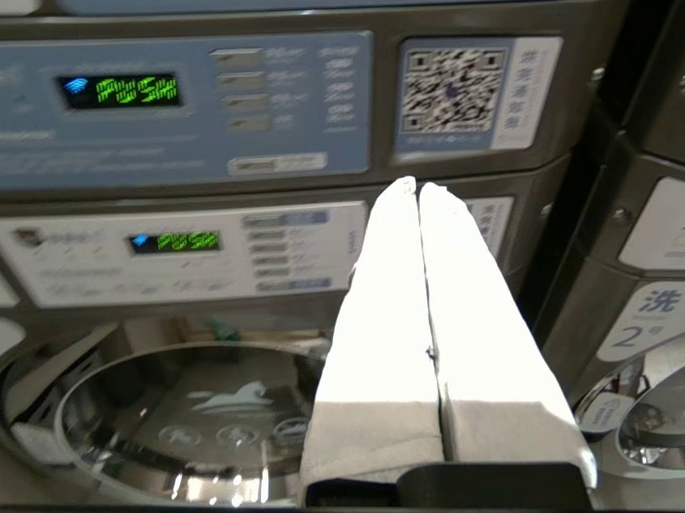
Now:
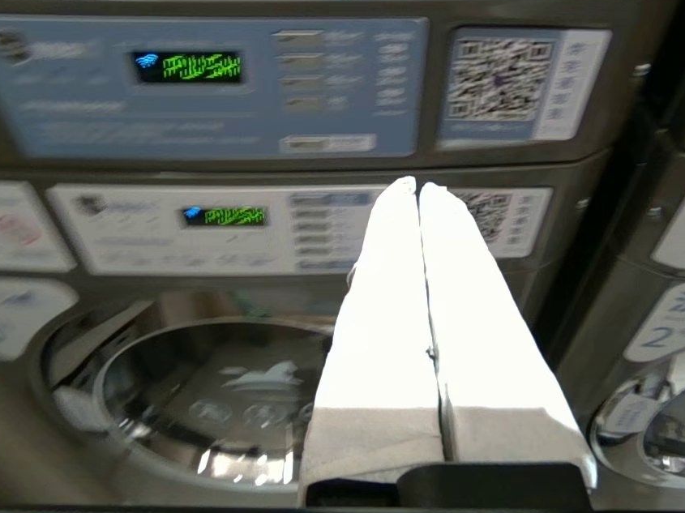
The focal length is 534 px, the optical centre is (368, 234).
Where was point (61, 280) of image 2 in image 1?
[4, 316]
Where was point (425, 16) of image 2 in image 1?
[370, 29]
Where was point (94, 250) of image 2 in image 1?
[38, 284]
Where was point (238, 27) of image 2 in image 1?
[171, 47]
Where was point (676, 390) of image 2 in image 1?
[652, 382]
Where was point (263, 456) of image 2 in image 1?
[237, 476]
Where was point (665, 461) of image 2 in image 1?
[641, 453]
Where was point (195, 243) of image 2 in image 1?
[147, 271]
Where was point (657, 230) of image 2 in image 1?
[623, 232]
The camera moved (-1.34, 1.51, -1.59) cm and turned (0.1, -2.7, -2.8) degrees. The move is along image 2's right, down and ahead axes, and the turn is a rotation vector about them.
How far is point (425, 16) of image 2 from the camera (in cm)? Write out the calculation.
In image 1: (370, 29)
Lens distortion: small
Corrected for the turn = (370, 29) rotated by (-0.1, 2.7, 2.8) degrees = (405, 31)
Shift in x = 405 - 425 = -20 px
Pixels from centre = 405 - 368 = 37 px
Depth = (focal length * move right - pixels from centre * move ahead) / shift = (534 * (-1.34) - 37 * (-1.59)) / (-20) = (-715.56 - (-58.83)) / (-20) = -656.73 / (-20) = 32.8 cm
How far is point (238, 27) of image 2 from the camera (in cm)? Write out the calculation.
In image 1: (171, 47)
Lens distortion: small
Corrected for the turn = (171, 47) rotated by (-0.1, 2.7, 2.8) degrees = (208, 42)
Shift in x = 208 - 238 = -30 px
Pixels from centre = 208 - 368 = -160 px
Depth = (focal length * move right - pixels from centre * move ahead) / shift = (534 * (-1.34) - (-160) * (-1.59)) / (-30) = (-715.56 - 254.4) / (-30) = -969.96 / (-30) = 32.3 cm
